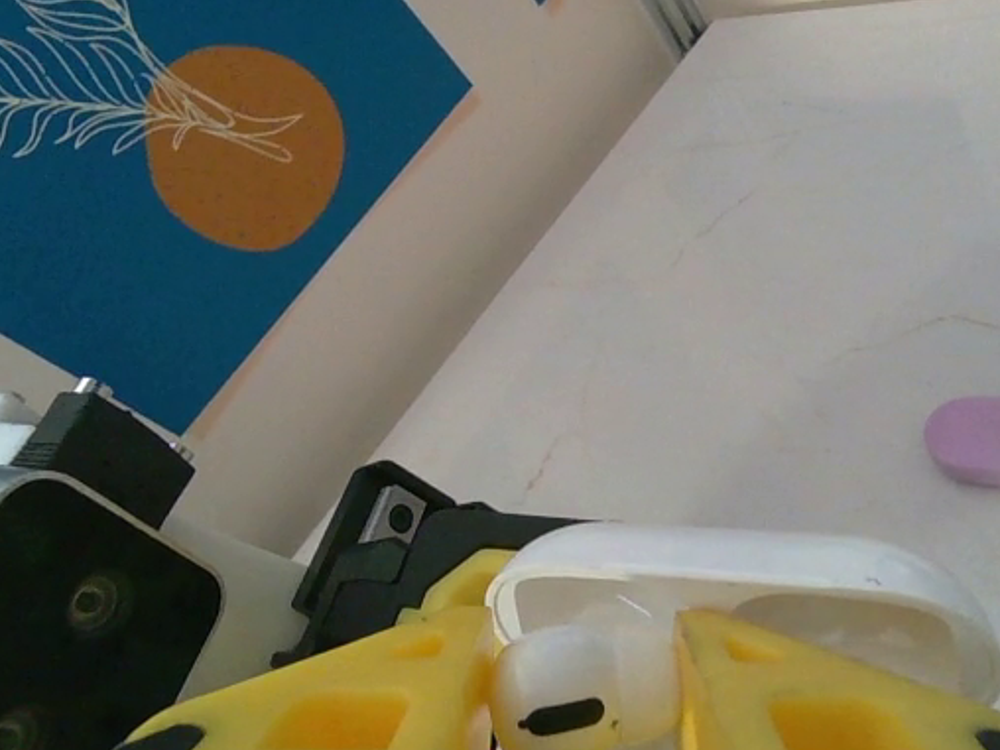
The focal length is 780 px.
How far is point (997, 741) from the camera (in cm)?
6.2
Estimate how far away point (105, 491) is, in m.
0.115
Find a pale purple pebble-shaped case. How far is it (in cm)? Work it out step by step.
Pixel: (993, 443)
Edges: (993, 396), (993, 487)
Size in the image = 487 - 396 = 91 px
Real size ≈ 4.4 cm
Depth = focal length * real size / size in the image = 780 * 4.4 / 91 = 37.7 cm
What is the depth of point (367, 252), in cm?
71.1
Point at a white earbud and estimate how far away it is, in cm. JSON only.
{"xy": [579, 686], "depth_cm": 7.9}
